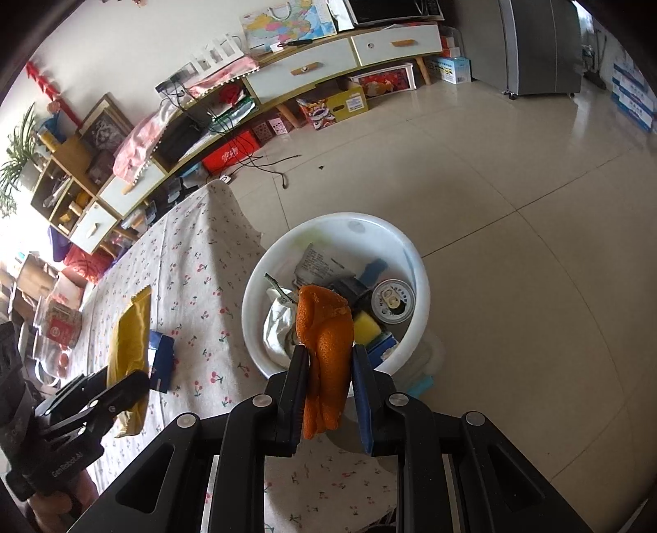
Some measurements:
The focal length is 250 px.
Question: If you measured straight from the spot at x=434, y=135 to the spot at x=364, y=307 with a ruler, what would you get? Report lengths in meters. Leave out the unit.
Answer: 0.817

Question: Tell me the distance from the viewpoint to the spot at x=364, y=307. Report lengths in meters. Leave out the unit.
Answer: 0.268

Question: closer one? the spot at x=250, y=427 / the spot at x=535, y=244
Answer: spot at x=250, y=427

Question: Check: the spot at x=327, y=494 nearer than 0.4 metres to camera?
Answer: Yep.

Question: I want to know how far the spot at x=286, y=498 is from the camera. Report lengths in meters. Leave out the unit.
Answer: 0.155

